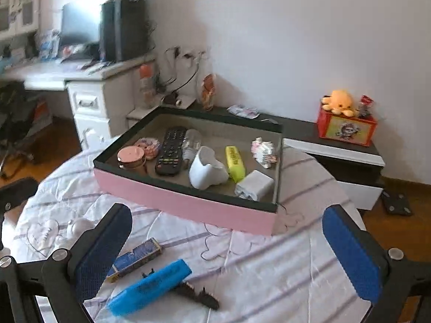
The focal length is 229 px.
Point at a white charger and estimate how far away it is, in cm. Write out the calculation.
Position in the image: (255, 184)
Opposite edges: (246, 177), (263, 198)
Size in the image = sqrt((263 - 246)**2 + (198 - 177)**2) = 27 px
True size ~ 4.2 cm
Depth = focal length * true size / size in the image = 229 * 4.2 / 27 = 35.6 cm
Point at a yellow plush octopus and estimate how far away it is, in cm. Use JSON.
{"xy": [339, 103], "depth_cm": 110.0}
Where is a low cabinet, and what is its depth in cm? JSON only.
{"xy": [337, 154], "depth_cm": 106.0}
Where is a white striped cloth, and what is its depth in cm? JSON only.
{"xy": [285, 295], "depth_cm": 20.7}
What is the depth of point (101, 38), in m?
1.07
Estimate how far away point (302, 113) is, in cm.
137.1
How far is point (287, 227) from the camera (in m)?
0.30
